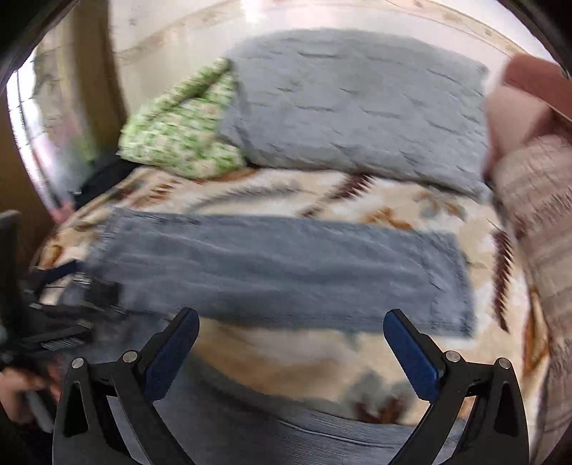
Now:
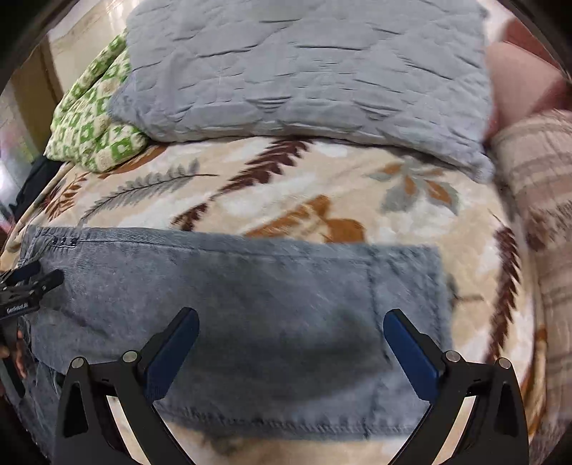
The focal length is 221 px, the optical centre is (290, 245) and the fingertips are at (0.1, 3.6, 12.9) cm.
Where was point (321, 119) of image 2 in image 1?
[379, 162]
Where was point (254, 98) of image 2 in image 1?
[337, 143]
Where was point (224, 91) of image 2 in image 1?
[317, 135]
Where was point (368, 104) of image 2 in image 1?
[408, 153]
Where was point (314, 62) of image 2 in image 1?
[375, 123]
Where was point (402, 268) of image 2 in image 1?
[436, 241]
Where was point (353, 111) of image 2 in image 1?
[399, 157]
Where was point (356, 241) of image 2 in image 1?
[408, 231]
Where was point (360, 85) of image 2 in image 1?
[403, 140]
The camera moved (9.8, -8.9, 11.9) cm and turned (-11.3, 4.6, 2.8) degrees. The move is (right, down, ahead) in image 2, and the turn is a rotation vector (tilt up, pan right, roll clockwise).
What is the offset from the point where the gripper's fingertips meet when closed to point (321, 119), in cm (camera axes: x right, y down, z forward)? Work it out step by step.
In image 1: (379, 162)
Lens distortion: too large to triangulate
Depth by eye ≈ 24.2 cm
Right of the camera ≈ 3.9 cm
Down from the camera ≈ -15.7 cm
From the fingertips = (right, down, depth) - fingertips = (3.9, -15.7, 24.2) - (0.1, 3.6, 12.9) = (3.8, -19.3, 11.3) cm
Between the fingers? no
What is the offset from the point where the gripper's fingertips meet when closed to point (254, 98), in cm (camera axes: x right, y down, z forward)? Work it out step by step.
In image 1: (337, 143)
Lens distortion: too large to triangulate
Depth by eye ≈ 23.0 cm
Right of the camera ≈ -4.6 cm
Down from the camera ≈ -18.5 cm
From the fingertips = (right, down, depth) - fingertips = (-4.6, -18.5, 23.0) - (0.1, 3.6, 12.9) = (-4.7, -22.1, 10.1) cm
Between the fingers? no
